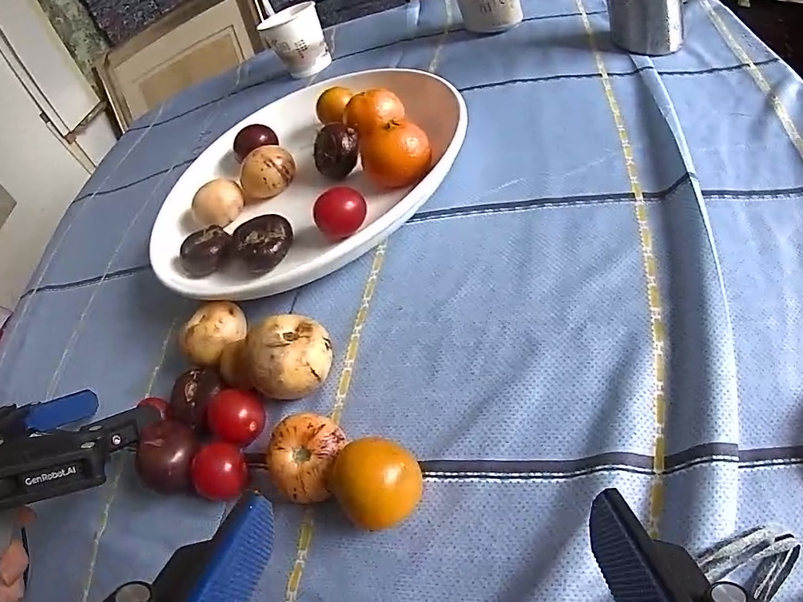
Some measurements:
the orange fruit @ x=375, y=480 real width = 3.5 centimeters
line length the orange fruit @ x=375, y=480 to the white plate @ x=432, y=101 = 28.3 centimeters
